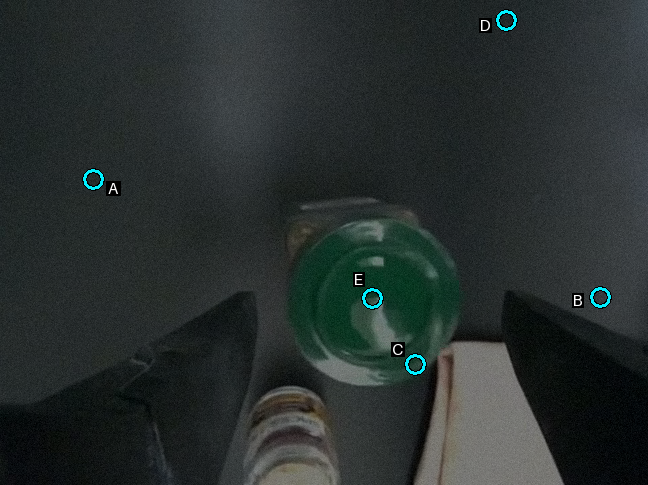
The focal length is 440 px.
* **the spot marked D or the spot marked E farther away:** The spot marked D
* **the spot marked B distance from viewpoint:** 24.0 centimetres
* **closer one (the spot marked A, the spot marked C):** The spot marked C
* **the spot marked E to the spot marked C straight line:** 2.3 centimetres
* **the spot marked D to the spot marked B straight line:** 15.9 centimetres
